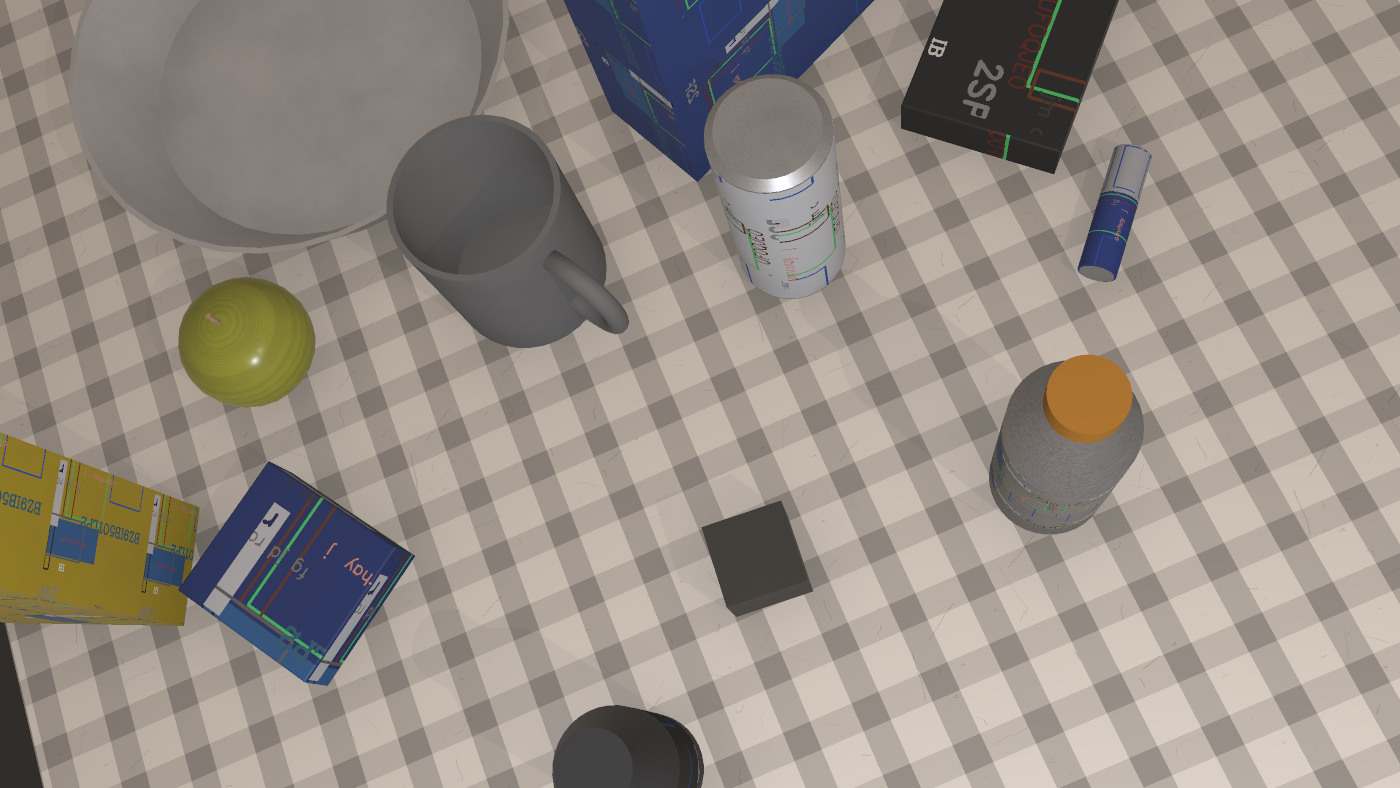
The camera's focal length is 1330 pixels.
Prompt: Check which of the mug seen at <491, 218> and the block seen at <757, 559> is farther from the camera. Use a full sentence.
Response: Of the mug seen at <491, 218> and the block seen at <757, 559>, the more distant from the viewpoint is the mug.

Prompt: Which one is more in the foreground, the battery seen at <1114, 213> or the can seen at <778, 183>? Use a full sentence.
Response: Depth-wise, of the battery seen at <1114, 213> and the can seen at <778, 183>, the nearer is the can.

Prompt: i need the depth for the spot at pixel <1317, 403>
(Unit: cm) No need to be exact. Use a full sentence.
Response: Measured from the camera, the spot at pixel <1317, 403> is 61 centimetres away.

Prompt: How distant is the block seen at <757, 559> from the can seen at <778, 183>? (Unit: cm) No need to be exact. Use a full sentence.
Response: A straight line from the can seen at <778, 183> to the block seen at <757, 559> would be 17 centimetres long.

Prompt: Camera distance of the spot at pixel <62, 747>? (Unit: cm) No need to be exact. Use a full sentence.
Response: Measured from the camera, the spot at pixel <62, 747> is 65 centimetres away.

